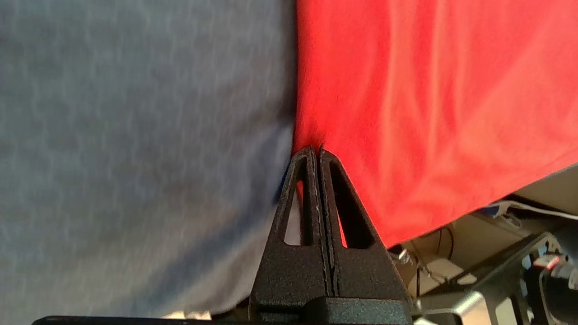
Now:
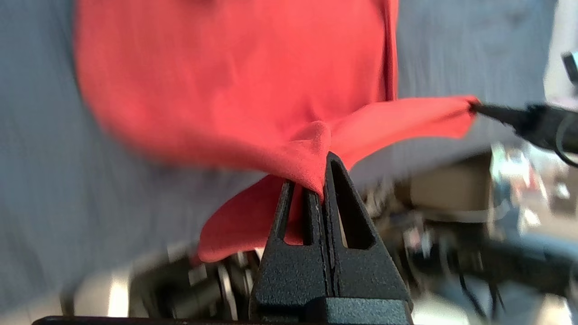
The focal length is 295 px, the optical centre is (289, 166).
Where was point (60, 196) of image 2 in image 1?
[38, 279]
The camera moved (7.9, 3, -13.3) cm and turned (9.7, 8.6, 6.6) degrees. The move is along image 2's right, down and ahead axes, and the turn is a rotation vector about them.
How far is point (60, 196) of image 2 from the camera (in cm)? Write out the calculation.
Same point in image 1: (38, 279)
Lens distortion: small
With the camera's turn undone = (38, 279) rotated by (-9.7, -8.6, -6.6) degrees = (-62, 407)
Disparity in y = 407 - 196 = 211 px
Pixels from centre = 407 - 166 = 241 px
Depth = (focal length * move down - pixels from centre * move ahead) / disparity = (295 * 3 - 241 * (-13.3)) / 211 = (885 - (-3205.3)) / 211 = 4090.3 / 211 = 19.4 cm
